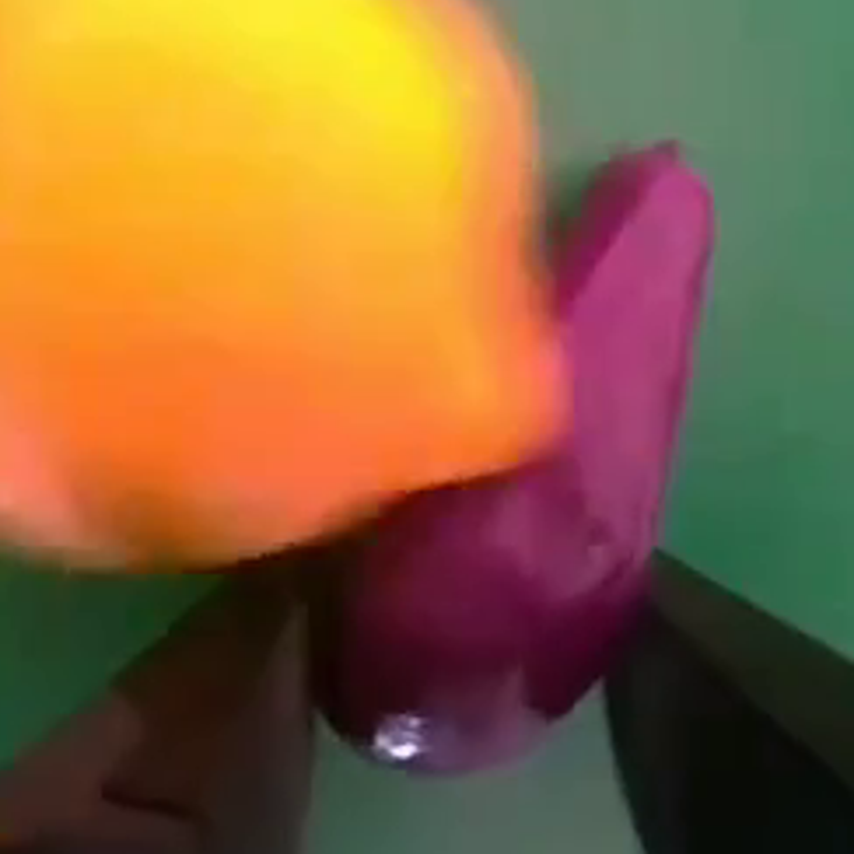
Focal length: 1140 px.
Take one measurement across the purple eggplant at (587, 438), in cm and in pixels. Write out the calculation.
Real span: about 5.2 cm
Endpoints: (362, 751), (713, 265)
Span in the image = sqrt((713 - 362)^2 + (751 - 265)^2) = 599 px
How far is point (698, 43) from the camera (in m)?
0.107
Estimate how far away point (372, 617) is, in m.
0.090
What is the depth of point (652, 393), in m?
0.095
